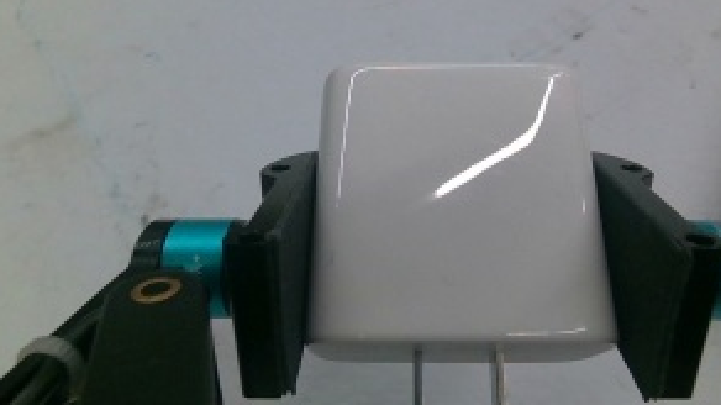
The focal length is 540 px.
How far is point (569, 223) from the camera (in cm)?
9.6
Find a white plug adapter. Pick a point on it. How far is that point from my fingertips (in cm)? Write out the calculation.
Where the fingertips would meet: at (448, 223), depth ≈ 11.4 cm
White plug adapter: at (458, 260), depth ≈ 9.2 cm
Forward = object depth − fingertip depth = 9.2 − 11.4 = -2.2 cm
Right of the fingertips ≈ 0.0 cm
Down from the fingertips ≈ 0.5 cm
Distance = √(forward² + right² + down²) = √((-2.2)² + 0.0² + 0.5²) = 2.3 cm
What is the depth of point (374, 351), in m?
0.089
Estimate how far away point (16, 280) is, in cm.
17.7
